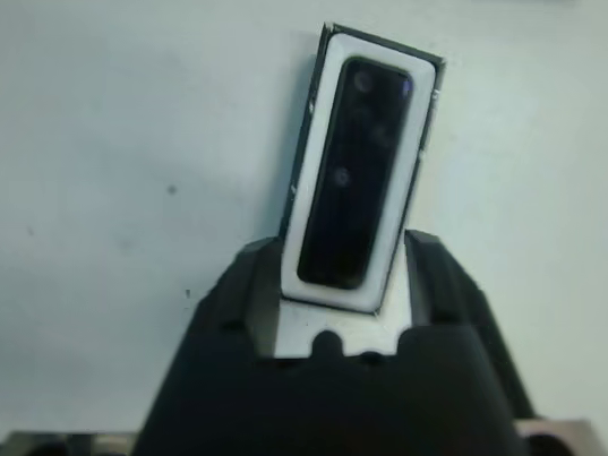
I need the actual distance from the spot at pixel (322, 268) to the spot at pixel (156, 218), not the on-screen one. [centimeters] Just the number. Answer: 7
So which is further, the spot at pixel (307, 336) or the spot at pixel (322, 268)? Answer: spot at pixel (307, 336)
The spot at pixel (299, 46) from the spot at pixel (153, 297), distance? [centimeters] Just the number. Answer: 12
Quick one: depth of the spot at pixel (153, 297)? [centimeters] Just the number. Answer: 15
